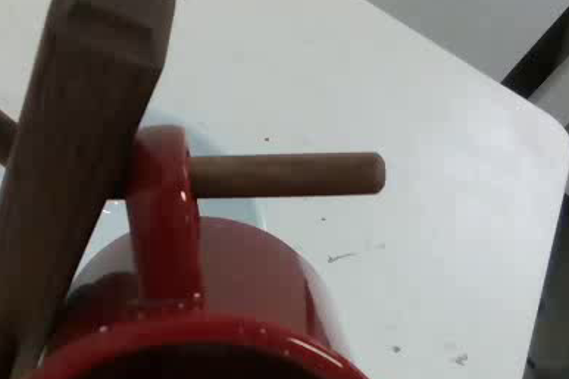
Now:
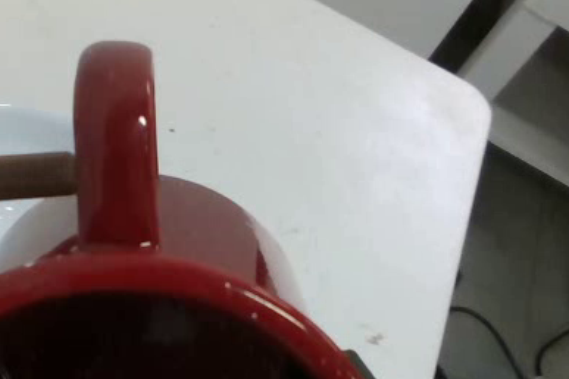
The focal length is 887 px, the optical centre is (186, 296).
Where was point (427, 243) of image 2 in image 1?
[510, 269]
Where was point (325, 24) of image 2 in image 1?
[413, 48]
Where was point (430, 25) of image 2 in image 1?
[496, 62]
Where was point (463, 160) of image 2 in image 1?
[546, 191]
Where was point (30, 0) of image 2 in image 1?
hidden
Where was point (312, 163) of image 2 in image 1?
[399, 183]
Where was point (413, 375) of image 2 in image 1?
out of view
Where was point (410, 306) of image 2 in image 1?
[494, 330]
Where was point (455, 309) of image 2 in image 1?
hidden
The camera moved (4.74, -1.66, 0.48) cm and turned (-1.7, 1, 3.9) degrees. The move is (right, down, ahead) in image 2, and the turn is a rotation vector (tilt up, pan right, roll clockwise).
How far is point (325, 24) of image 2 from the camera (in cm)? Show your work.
Same point in image 1: (413, 48)
Lens distortion: small
Without the rotation = (413, 48) rotated by (1.7, -1, -3.9) degrees = (380, 6)
Parallax in x = 380 - 325 = 55 px
Pixels from centre = 380 - 186 = 194 px
Depth = (focal length × move right - pixels from centre × move ahead) / parallax = (887 × 4.74 - 194 × 0.48) / 55 = (4204.38 - 93.12) / 55 = 4111.26 / 55 = 74.8 cm
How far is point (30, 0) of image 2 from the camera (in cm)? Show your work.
Same point in image 1: hidden, so can't triangulate
Depth ≈ 65.6 cm
